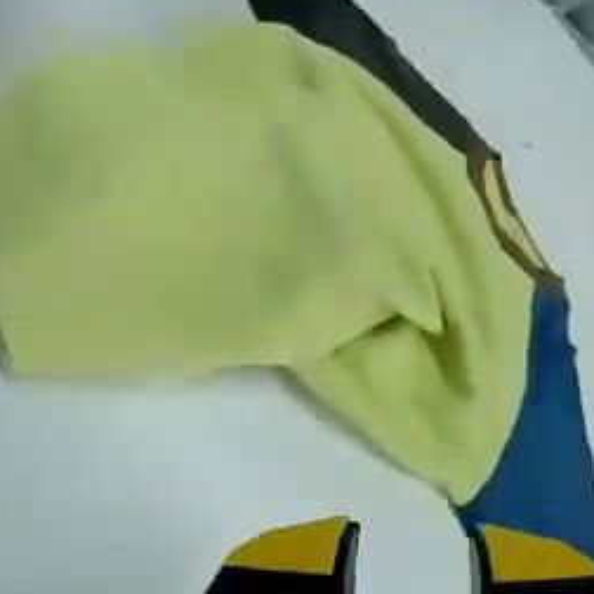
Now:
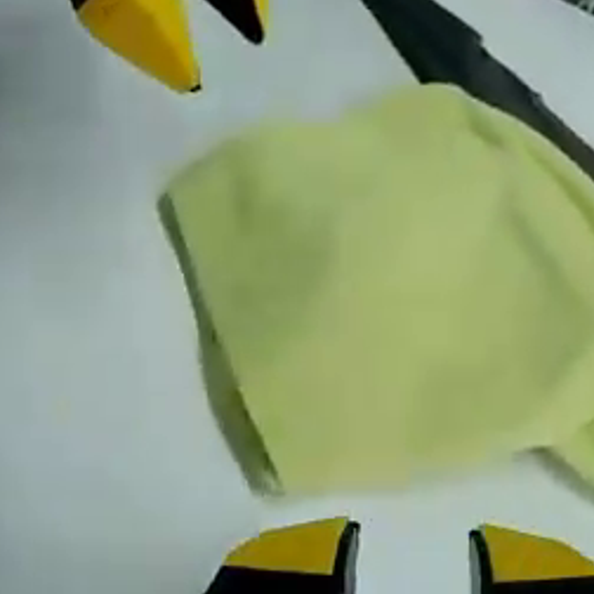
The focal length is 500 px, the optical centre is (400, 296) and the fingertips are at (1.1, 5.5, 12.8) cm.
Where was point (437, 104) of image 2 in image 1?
[261, 39]
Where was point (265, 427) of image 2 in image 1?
[5, 316]
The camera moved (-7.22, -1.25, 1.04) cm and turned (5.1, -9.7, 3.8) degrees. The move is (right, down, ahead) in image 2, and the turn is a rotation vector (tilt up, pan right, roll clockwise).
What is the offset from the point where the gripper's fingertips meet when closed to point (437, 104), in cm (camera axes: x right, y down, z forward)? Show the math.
Same point in image 1: (261, 39)
Lens distortion: too large to triangulate
Estimated depth ≈ 30.2 cm
Right of the camera ≈ 2.4 cm
Down from the camera ≈ -12.2 cm
From the fingertips = (right, down, depth) − fingertips = (2.4, -12.2, 30.2) − (1.1, 5.5, 12.8) = (1.3, -17.7, 17.4) cm
Would closing now pinch that exact spot? no
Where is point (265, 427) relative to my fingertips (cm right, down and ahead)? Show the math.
Same point in image 1: (5, 316)
Lens distortion: too large to triangulate
Estimated depth ≈ 14.3 cm
Right of the camera ≈ -4.0 cm
Down from the camera ≈ 4.0 cm
From the fingertips = (right, down, depth) − fingertips = (-4.0, 4.0, 14.3) − (1.1, 5.5, 12.8) = (-5.1, -1.5, 1.5) cm
Would closing now pinch that exact spot? no
